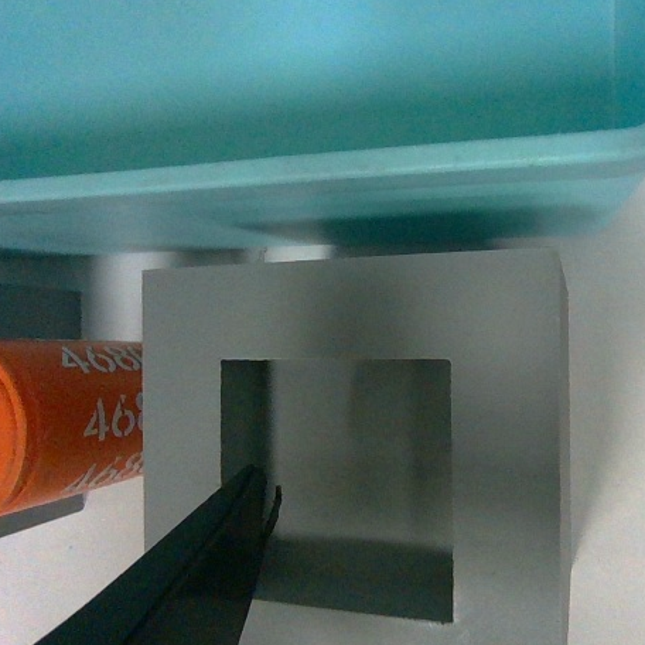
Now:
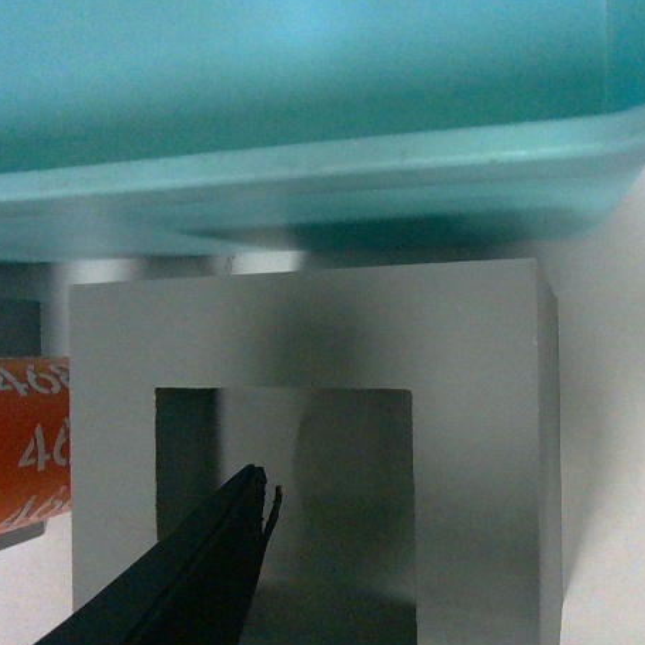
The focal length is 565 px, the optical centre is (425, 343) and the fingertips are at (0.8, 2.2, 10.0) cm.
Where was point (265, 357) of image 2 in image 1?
[318, 332]
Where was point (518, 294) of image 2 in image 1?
[542, 278]
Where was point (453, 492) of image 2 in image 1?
[486, 451]
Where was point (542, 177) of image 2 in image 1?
[557, 179]
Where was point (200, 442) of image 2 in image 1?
[259, 406]
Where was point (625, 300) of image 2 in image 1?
[630, 290]
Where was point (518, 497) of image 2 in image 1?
[544, 454]
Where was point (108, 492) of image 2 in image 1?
[178, 452]
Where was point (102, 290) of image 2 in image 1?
[172, 275]
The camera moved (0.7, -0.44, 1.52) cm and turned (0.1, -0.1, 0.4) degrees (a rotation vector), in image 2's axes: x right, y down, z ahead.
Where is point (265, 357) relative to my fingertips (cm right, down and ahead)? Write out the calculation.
In image 1: (318, 332)
Lens distortion: small
With the camera's turn undone = (318, 332) rotated by (-0.1, 0.1, -0.4) degrees = (319, 334)
Shift in x = 319 − 265 = 54 px
Pixels from centre = 319 − 425 = -106 px
Depth = (focal length × move right − pixels from centre × move ahead) ÷ shift = (565 × 0.7 − (-106) × 1.52) ÷ 54 = (395.5 − (-161.12)) ÷ 54 = 556.62 ÷ 54 = 10.3 cm
Right of the camera = (x − centre x) × depth ÷ focal length = (265 − 425) × 10.3 ÷ 565 = -2.9 cm
Down from the camera = (y − centre y) × depth ÷ focal length = (357 − 343) × 10.3 ÷ 565 = 0.3 cm
Offset = (right, down, depth) − fingertips = (-2.9, 0.3, 10.3) − (0.8, 2.2, 10.0) = (-3.7, -1.9, 0.3) cm
Would the fingertips close on that exact spot? maybe
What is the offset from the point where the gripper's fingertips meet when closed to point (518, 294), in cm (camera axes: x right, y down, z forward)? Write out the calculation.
In image 1: (542, 278)
Lens distortion: small
With the camera's turn undone = (542, 278) rotated by (-0.1, 0.1, -0.4) degrees = (543, 278)
Shift in x = 543 − 518 = 25 px
Pixels from centre = 543 − 425 = 118 px
Depth = (focal length × move right − pixels from centre × move ahead) ÷ shift = (565 × 0.7 − 118 × 1.52) ÷ 25 = (395.5 − 179.36) ÷ 25 = 216.14 ÷ 25 = 8.6 cm
Right of the camera = (x − centre x) × depth ÷ focal length = (518 − 425) × 8.6 ÷ 565 = 1.4 cm
Down from the camera = (y − centre y) × depth ÷ focal length = (294 − 343) × 8.6 ÷ 565 = -0.7 cm
Offset = (right, down, depth) − fingertips = (1.4, -0.7, 8.6) − (0.8, 2.2, 10.0) = (0.6, -2.9, -1.4) cm
Would the fingertips close on that exact spot? no
